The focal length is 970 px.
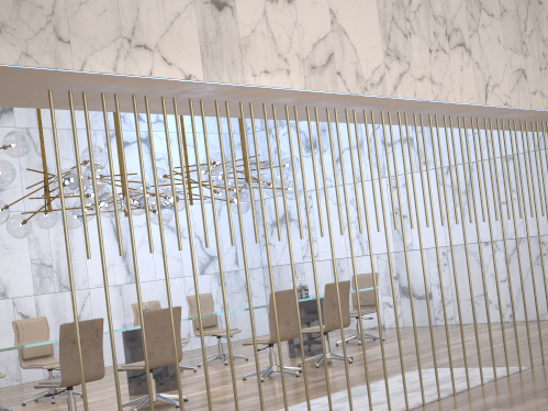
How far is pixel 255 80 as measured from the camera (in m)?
6.50

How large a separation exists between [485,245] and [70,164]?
6.54m

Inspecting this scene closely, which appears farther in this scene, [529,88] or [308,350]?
[308,350]

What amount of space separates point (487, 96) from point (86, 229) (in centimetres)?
450

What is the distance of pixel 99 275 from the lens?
1529 cm

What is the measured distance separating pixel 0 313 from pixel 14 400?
2228mm

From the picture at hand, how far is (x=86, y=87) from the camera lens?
5.90m

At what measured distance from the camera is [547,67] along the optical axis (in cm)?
979

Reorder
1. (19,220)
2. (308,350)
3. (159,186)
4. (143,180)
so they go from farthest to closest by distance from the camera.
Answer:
(308,350), (159,186), (19,220), (143,180)

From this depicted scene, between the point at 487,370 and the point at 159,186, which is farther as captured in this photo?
the point at 159,186

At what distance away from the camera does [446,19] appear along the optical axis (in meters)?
8.43

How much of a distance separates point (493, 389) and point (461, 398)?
16.8 inches

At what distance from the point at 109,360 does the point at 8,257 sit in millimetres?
2369

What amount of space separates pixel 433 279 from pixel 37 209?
706cm

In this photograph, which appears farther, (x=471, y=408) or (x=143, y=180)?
(x=471, y=408)

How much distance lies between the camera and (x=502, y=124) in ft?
31.3

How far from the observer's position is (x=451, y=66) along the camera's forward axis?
8.41m

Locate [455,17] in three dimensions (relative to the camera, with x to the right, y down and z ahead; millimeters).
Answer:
(1580, -1639, 8554)

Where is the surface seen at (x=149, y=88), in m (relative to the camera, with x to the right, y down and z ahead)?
(-0.78, -0.73, 6.17)

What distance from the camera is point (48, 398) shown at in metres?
11.8

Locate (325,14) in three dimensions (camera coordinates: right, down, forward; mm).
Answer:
(377, -1388, 7166)

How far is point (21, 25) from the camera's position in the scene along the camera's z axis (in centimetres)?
518

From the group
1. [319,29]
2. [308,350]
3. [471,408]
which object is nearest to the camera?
[319,29]
